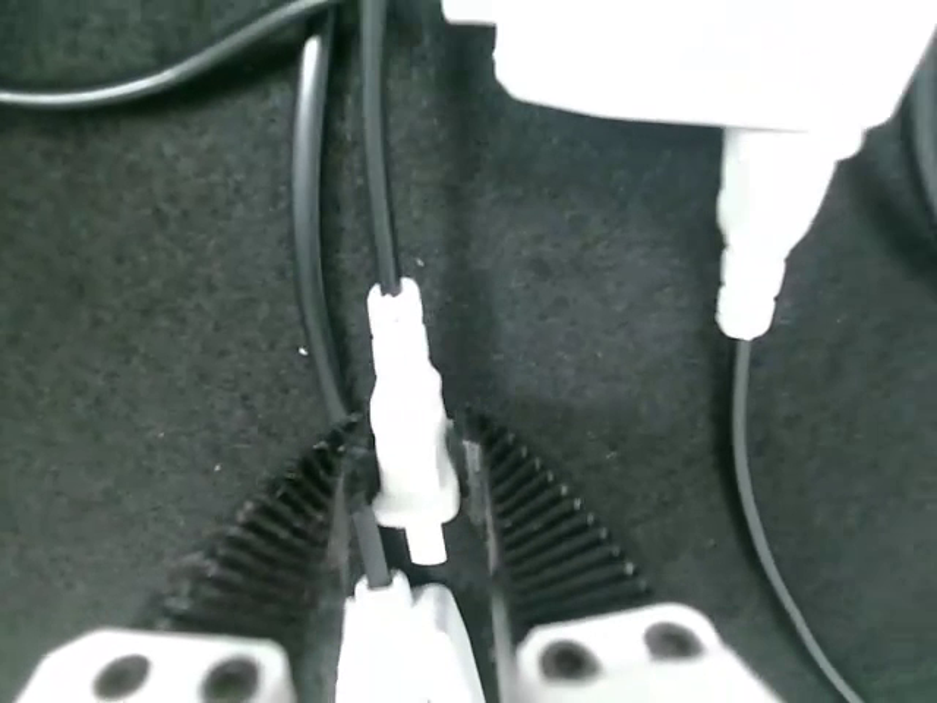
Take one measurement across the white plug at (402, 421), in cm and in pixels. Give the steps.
Actual span ~ 1.4 cm
Endpoints: (371, 423), (445, 419)
Span in pixels = sqrt((445 - 371)**2 + (423 - 419)**2) = 74 px
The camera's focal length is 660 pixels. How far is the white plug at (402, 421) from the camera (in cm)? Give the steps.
Depth = focal length * actual span / span in pixels = 660 * 1.4 / 74 = 12.5 cm
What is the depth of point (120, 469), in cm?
13.8
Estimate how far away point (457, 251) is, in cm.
12.1
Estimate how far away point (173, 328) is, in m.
0.125
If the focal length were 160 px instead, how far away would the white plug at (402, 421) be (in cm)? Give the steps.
Depth = focal length * actual span / span in pixels = 160 * 1.4 / 74 = 3.0 cm
